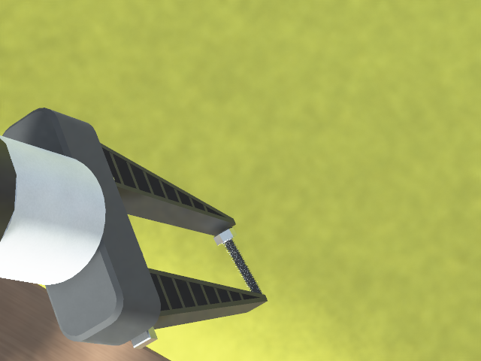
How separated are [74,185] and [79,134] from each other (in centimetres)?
5.0

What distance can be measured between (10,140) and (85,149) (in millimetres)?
61

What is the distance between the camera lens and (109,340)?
509 millimetres

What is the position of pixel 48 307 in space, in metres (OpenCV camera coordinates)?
(-0.145, 0.095, 1.007)

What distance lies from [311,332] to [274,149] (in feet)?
0.86

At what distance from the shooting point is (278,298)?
6.087 feet

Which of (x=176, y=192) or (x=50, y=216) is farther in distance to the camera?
(x=176, y=192)

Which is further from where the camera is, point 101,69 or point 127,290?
point 101,69

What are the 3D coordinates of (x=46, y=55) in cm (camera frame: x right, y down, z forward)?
(-27.9, -18.0, 192.2)

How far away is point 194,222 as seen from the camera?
0.62 m

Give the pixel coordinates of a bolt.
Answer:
(228,240)

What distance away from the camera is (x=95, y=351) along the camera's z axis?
100.0 centimetres

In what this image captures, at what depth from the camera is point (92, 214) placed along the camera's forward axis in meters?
0.49

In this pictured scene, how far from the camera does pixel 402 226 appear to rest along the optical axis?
6.118ft

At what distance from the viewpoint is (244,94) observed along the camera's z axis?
1.90m

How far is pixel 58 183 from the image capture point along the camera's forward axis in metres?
0.47

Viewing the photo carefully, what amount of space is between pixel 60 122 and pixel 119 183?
4.8cm

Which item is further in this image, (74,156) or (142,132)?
(142,132)
